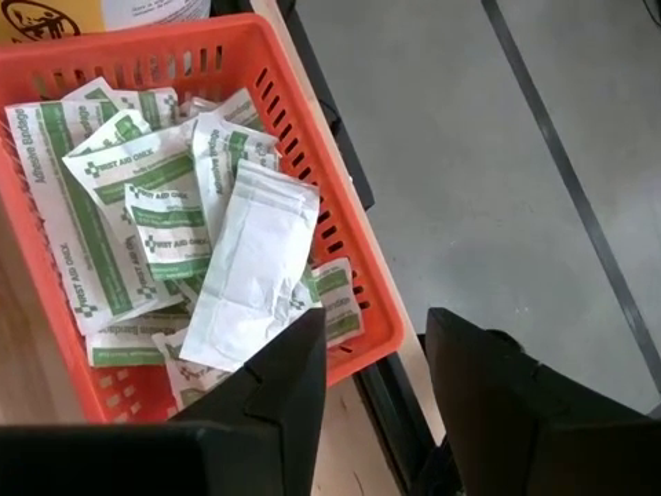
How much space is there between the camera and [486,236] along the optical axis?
1343mm

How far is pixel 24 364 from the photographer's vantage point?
18.1 centimetres

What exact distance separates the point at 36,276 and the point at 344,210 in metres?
0.11

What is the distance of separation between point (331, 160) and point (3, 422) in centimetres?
16.7

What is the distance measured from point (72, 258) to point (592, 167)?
70.52 inches

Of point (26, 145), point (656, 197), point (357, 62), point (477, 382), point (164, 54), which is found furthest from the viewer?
point (656, 197)

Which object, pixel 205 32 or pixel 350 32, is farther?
pixel 350 32

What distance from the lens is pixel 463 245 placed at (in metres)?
1.31

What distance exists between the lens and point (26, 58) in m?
0.15

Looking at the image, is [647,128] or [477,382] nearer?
[477,382]

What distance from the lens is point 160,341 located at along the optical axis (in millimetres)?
159

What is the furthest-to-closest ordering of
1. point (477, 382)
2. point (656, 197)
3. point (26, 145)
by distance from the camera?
1. point (656, 197)
2. point (26, 145)
3. point (477, 382)

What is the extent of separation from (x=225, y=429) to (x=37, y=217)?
14.8 centimetres

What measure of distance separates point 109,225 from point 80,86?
0.06 meters

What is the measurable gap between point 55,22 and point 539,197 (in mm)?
1519

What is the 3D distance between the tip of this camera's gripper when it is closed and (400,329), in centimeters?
7.1

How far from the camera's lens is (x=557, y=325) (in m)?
1.36

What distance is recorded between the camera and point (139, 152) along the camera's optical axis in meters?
0.17

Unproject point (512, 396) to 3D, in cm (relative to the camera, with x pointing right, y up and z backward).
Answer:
(2.6, -2.1, -6.4)

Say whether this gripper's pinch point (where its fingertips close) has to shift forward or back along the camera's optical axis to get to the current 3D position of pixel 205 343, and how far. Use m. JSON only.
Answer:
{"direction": "forward", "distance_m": 0.036}

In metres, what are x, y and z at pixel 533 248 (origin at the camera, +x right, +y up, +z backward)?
(0.645, -0.002, -1.396)

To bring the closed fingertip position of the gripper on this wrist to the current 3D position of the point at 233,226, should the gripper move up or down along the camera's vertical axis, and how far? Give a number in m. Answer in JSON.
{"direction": "up", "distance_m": 0.026}

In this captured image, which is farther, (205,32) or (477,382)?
(205,32)

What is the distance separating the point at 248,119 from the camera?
0.19 metres

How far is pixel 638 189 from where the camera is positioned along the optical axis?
5.393 ft

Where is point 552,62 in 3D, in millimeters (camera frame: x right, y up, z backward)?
(832, 693, -1634)

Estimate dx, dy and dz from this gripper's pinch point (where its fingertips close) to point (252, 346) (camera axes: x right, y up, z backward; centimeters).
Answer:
(-4.0, -1.6, -4.7)
